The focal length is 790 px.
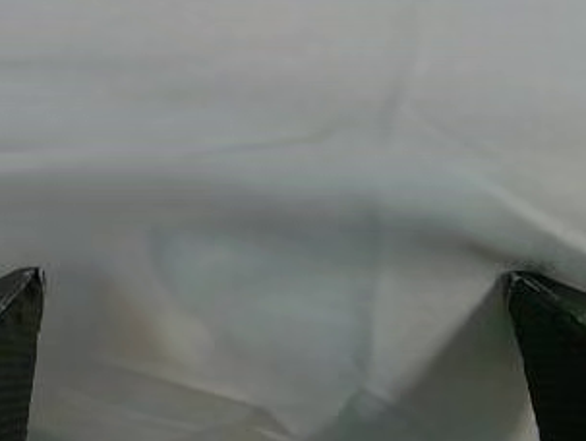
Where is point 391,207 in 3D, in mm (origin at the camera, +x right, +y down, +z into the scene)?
(14, -2, 107)

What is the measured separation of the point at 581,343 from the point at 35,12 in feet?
0.316

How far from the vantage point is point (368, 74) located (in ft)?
0.358

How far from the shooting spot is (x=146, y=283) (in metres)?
0.122

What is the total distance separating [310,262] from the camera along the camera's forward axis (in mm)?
114

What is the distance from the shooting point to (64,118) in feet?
0.392

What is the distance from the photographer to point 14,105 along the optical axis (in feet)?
0.396

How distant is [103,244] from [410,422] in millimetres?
59

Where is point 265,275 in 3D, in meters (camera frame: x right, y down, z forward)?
(-0.004, 0.008, 0.117)

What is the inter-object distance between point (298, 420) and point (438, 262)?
4.4 centimetres

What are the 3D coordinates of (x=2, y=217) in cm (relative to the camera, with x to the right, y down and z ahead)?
(-5.0, -0.1, 12.6)

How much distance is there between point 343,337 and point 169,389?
0.038m

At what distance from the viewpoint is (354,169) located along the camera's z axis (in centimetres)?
10.6

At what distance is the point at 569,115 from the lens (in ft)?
0.327

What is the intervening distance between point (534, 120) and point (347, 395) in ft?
0.182

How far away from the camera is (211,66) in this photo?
0.115 m

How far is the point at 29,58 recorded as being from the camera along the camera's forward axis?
0.396 feet

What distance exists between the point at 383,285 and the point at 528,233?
0.022 m
